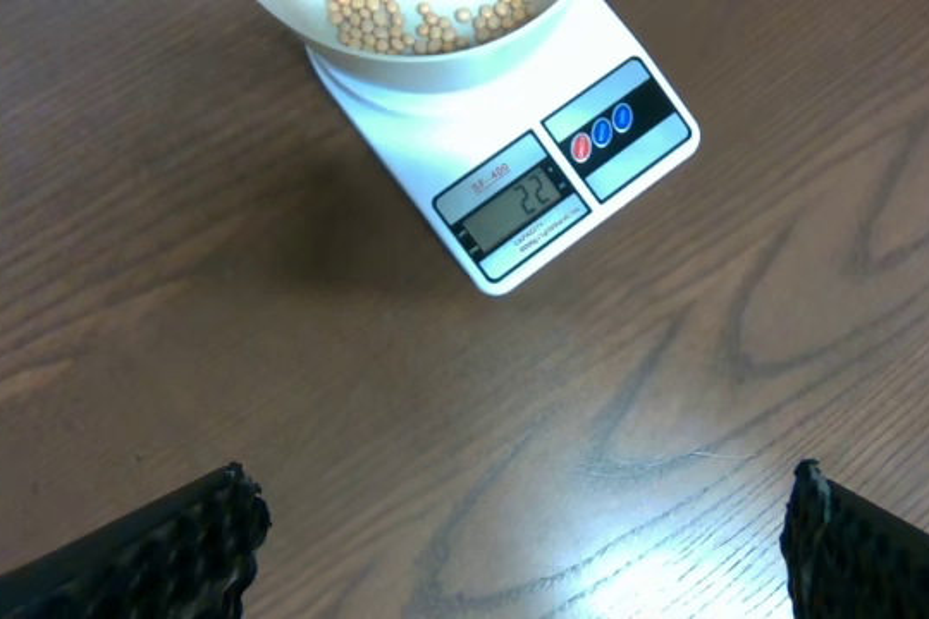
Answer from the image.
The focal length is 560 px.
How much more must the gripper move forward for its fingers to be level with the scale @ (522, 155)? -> 23.3cm
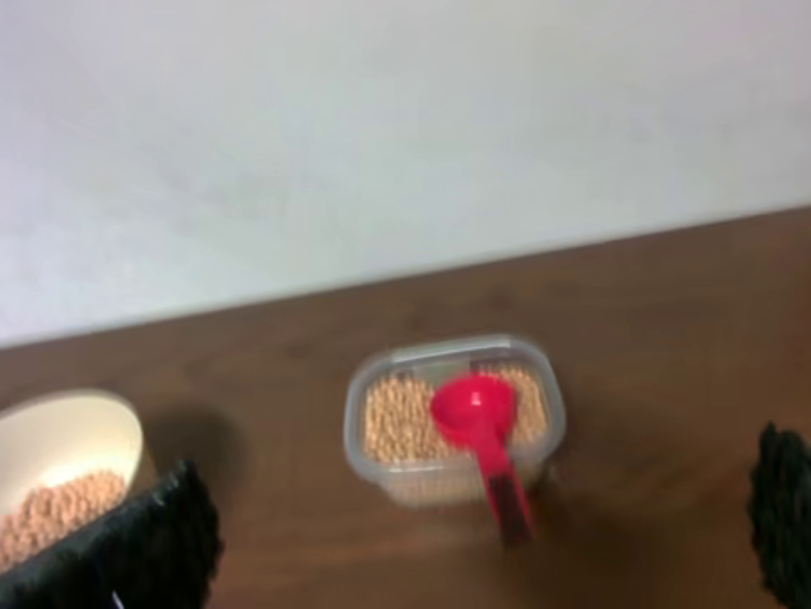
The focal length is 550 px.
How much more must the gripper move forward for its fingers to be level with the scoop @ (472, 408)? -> 27.8cm
